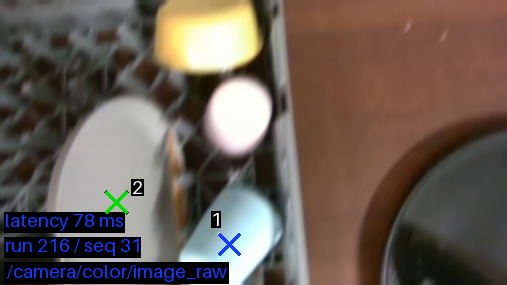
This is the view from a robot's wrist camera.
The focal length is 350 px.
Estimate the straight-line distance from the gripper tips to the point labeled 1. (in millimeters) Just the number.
219
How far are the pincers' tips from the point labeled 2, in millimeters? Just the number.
240
